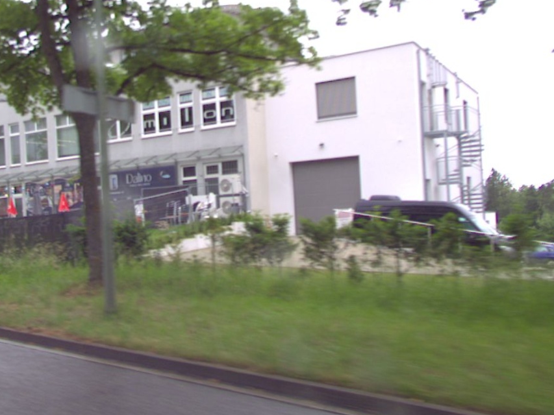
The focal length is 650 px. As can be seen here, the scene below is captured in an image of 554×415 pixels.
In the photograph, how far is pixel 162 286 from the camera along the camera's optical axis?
1141 cm

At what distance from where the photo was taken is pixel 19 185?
3668cm

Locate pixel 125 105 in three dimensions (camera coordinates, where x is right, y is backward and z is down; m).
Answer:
(-2.23, -9.33, -1.46)

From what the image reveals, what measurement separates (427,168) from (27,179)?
2203 centimetres

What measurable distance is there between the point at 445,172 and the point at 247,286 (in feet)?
78.4

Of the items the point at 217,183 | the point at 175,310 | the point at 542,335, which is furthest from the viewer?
the point at 217,183

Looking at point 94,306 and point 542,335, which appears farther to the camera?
point 94,306

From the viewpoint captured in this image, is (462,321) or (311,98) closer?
(462,321)

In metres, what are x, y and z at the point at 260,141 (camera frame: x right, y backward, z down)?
(-0.89, -31.29, -3.11)

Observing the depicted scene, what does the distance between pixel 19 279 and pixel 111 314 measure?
7.04 metres

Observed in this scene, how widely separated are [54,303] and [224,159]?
20894 millimetres

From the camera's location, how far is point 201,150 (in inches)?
1227

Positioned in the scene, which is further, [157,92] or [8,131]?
[8,131]

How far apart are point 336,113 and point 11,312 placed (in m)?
22.8

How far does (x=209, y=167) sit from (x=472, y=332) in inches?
977

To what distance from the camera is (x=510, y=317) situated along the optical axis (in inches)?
309

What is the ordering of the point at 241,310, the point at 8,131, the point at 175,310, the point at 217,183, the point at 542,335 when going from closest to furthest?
the point at 542,335 → the point at 241,310 → the point at 175,310 → the point at 217,183 → the point at 8,131

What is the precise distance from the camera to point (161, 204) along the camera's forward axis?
2916cm

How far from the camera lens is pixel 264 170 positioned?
1240 inches

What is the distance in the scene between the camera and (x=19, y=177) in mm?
36729

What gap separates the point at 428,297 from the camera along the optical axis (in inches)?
374

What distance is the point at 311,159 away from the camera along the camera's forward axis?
102ft

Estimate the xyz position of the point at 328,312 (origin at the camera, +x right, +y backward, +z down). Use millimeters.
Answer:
(646, -8632, 1335)
